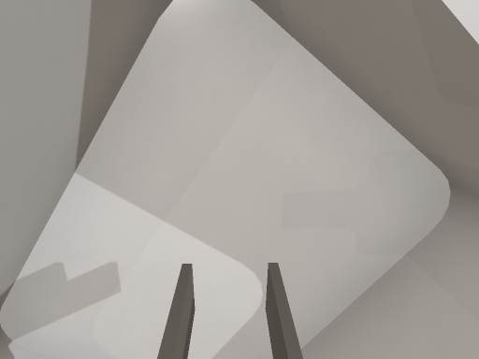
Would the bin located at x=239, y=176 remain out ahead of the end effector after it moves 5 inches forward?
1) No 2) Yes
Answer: 1) No
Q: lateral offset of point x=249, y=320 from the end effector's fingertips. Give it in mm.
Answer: Right: 13 millimeters
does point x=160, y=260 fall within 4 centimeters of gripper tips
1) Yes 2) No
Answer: 2) No
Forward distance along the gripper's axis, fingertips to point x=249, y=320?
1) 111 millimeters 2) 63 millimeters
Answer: 2) 63 millimeters
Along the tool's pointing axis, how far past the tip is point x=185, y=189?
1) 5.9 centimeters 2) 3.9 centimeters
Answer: 1) 5.9 centimeters
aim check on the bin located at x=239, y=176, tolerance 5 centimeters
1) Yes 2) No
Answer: 1) Yes
